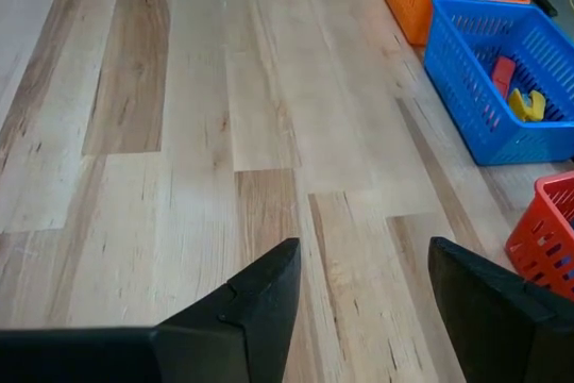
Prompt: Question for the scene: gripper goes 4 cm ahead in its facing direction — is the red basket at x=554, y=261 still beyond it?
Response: Yes

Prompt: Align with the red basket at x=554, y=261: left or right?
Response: Going by the photo, right.

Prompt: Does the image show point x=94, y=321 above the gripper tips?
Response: No.

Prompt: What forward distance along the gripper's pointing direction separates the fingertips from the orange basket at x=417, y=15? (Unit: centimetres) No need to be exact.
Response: 26 cm more.

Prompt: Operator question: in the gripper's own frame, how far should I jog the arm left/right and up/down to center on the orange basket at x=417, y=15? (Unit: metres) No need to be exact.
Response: Move the gripper 0.06 m to the right and 0.10 m up.

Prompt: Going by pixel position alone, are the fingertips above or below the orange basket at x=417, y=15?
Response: In the photo, the fingertips are below the orange basket at x=417, y=15.

